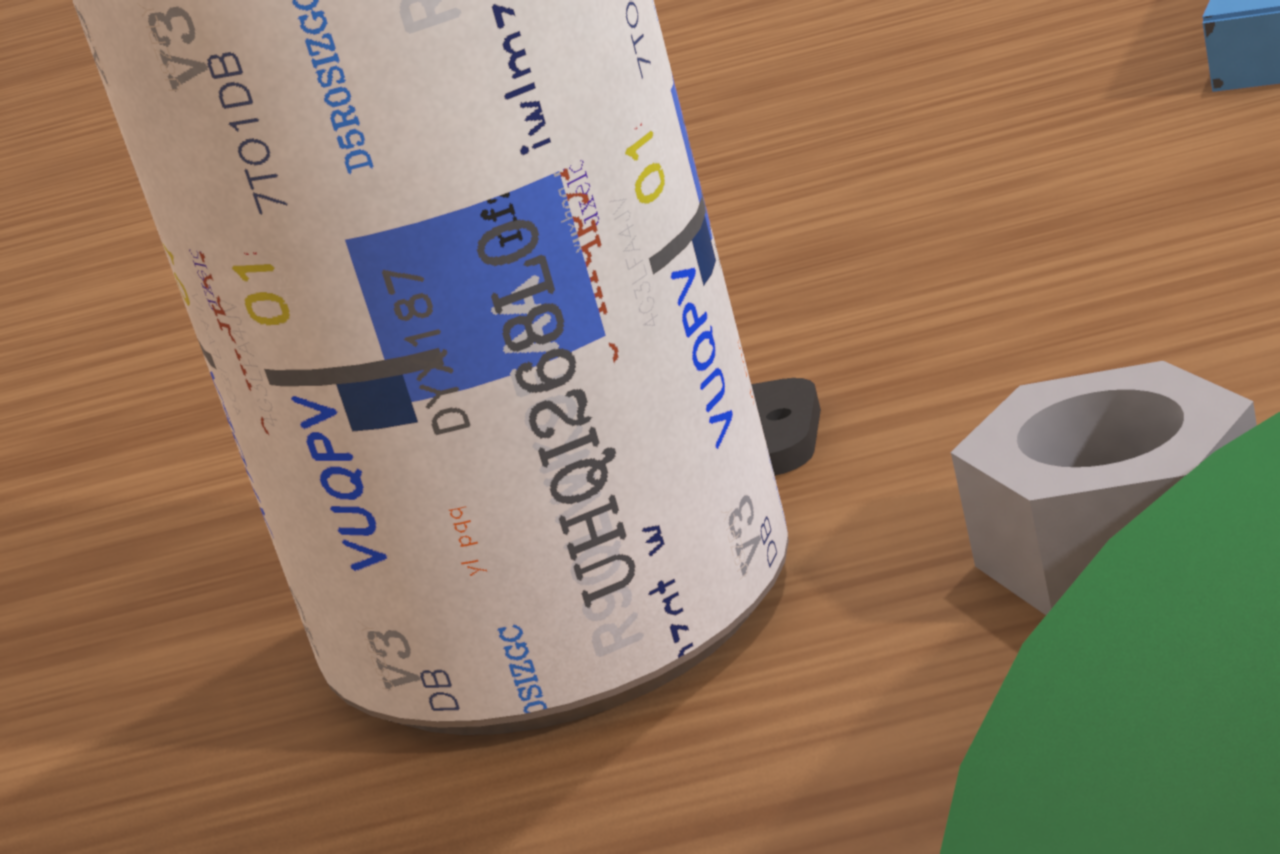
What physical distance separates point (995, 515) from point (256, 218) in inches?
3.77

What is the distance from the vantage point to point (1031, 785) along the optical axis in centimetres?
19.1

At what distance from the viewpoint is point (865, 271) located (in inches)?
14.61

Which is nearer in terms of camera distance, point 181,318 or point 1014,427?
point 1014,427

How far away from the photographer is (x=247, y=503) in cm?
34.7

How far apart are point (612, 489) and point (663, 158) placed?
0.130 feet

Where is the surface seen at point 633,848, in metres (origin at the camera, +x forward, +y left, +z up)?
(0.232, 0.001, -0.047)

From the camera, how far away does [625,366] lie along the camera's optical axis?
0.243 metres

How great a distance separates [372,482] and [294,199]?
0.116 feet

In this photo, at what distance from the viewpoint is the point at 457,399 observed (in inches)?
9.32

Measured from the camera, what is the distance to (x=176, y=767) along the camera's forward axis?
0.274 meters

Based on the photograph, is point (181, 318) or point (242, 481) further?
point (181, 318)

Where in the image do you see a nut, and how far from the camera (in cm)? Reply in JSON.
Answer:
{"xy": [1083, 507], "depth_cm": 24.4}

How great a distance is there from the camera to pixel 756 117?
47.4 centimetres

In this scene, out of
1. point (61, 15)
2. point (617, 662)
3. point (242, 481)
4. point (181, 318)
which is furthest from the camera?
point (61, 15)

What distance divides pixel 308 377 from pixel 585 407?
0.105 feet

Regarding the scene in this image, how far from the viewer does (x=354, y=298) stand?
0.762ft

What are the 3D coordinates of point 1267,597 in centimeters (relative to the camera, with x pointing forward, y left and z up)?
(21.6, -6.5, -1.8)
